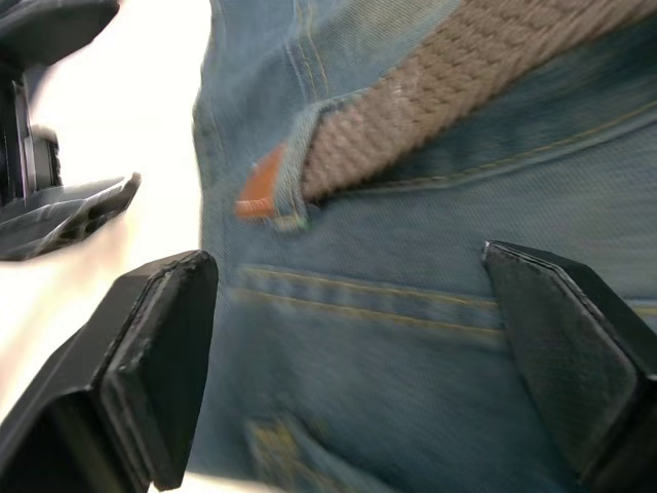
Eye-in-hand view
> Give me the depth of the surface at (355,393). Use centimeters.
10.0 centimeters.
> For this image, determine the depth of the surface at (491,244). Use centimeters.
9.6 centimeters.
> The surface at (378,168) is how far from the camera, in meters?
0.108 meters.
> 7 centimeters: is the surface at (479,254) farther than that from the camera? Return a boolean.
True
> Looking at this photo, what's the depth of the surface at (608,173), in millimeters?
90 millimeters.
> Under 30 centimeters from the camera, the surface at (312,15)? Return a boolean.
True
